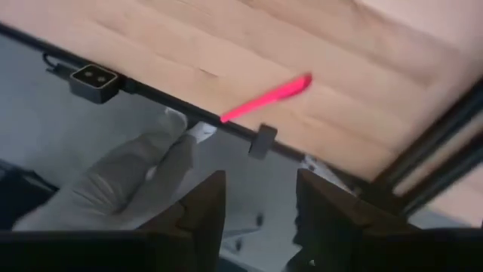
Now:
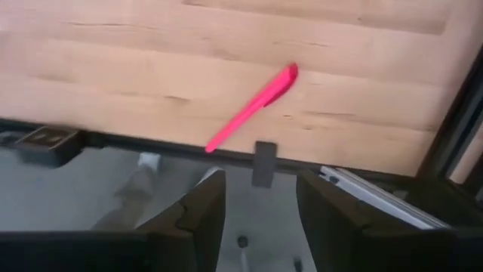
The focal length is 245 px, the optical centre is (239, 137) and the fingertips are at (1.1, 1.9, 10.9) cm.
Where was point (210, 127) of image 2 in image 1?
[228, 102]
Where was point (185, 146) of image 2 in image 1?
[204, 112]
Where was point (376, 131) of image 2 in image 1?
[354, 142]
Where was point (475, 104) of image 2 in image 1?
[428, 146]
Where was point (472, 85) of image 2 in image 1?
[432, 132]
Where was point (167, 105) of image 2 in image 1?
[198, 76]
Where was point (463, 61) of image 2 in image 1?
[432, 113]
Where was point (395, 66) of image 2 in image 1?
[385, 100]
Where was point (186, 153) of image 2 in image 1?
[204, 117]
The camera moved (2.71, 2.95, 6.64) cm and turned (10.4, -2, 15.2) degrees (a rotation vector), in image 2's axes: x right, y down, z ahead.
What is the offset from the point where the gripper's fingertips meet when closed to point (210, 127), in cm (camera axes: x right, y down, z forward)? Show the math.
Match in image 1: (228, 102)
Lens distortion: small
Without the rotation = (228, 102) rotated by (-10.4, 2, -15.2) degrees = (234, 149)
Parallax in x = 234 - 210 = 24 px
Pixels from centre = 234 - 239 = -5 px
Depth = (focal length · move right - pixels from centre · move ahead) / parallax = (245 · 2.71 - (-5) · 6.64) / 24 = (663.95 - (-33.2)) / 24 = 697.15 / 24 = 29.0 cm
Right of the camera = (x - centre x) · depth / focal length = (210 - 239) · 29.0 / 245 = -3.4 cm
Down from the camera = (y - centre y) · depth / focal length = (127 - 137) · 29.0 / 245 = -1.2 cm
Offset = (right, down, depth) - fingertips = (-3.4, -1.2, 29.0) - (1.1, 1.9, 10.9) = (-4.5, -3.1, 18.1) cm
If I closed now, would that point be between the fingertips? no
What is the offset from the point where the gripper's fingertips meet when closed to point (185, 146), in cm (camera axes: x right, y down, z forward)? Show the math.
Match in image 1: (204, 112)
Lens distortion: small
Without the rotation = (204, 112) rotated by (-10.4, 2, -15.2) degrees = (213, 165)
Parallax in x = 213 - 185 = 28 px
Pixels from centre = 213 - 239 = -26 px
Depth = (focal length · move right - pixels from centre · move ahead) / parallax = (245 · 2.71 - (-26) · 6.64) / 28 = (663.95 - (-172.64)) / 28 = 836.59 / 28 = 29.9 cm
Right of the camera = (x - centre x) · depth / focal length = (185 - 239) · 29.9 / 245 = -6.6 cm
Down from the camera = (y - centre y) · depth / focal length = (146 - 137) · 29.9 / 245 = 1.1 cm
Offset = (right, down, depth) - fingertips = (-6.6, 1.1, 29.9) - (1.1, 1.9, 10.9) = (-7.7, -0.8, 19.0) cm
If I closed now, would that point be between the fingertips? no
